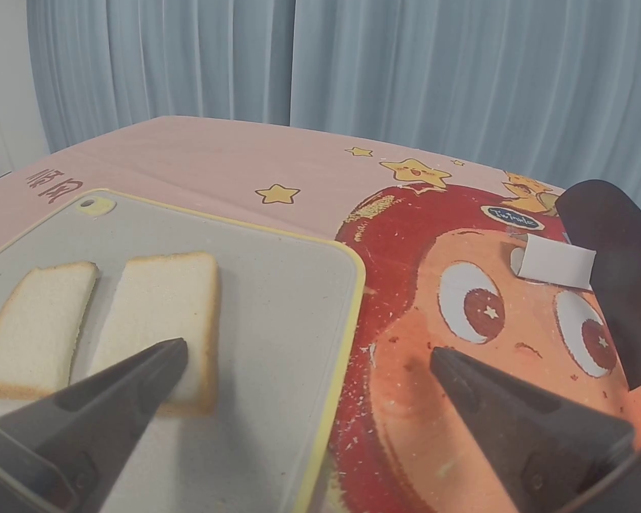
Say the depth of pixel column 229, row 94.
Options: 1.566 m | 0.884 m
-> 0.884 m
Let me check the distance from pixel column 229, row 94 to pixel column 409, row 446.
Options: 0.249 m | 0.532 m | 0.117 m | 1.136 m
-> 1.136 m
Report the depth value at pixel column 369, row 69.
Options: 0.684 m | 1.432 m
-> 0.684 m
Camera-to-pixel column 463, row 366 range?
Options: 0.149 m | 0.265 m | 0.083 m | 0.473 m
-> 0.083 m
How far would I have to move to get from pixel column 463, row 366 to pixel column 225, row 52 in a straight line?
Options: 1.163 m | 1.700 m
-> 1.163 m
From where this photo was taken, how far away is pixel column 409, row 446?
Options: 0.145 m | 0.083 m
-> 0.083 m
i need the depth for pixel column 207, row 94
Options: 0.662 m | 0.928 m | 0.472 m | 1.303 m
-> 0.928 m
